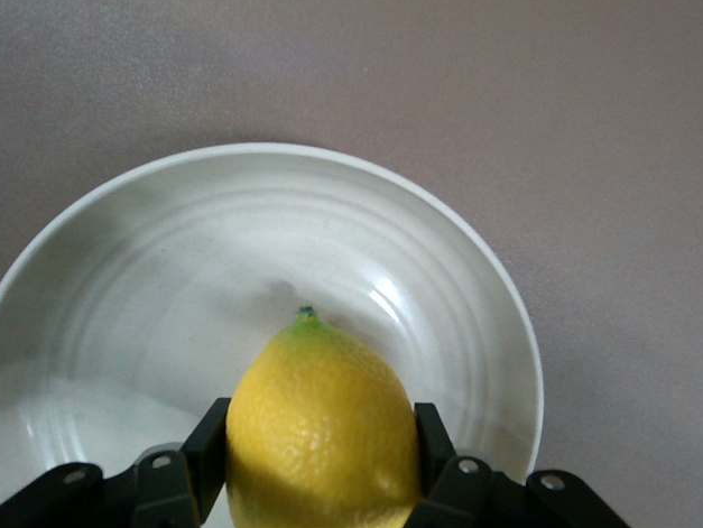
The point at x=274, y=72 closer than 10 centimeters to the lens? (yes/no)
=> no
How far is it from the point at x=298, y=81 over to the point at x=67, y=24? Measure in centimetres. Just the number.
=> 7.7
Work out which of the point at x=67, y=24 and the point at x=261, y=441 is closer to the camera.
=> point at x=261, y=441
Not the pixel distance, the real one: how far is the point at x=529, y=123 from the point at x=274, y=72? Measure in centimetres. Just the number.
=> 9.7
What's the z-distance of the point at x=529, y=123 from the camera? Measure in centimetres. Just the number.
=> 16.6
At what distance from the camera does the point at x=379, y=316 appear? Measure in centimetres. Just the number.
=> 16.5
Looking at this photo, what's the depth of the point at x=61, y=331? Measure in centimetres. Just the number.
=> 14.7
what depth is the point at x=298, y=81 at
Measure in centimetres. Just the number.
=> 15.5
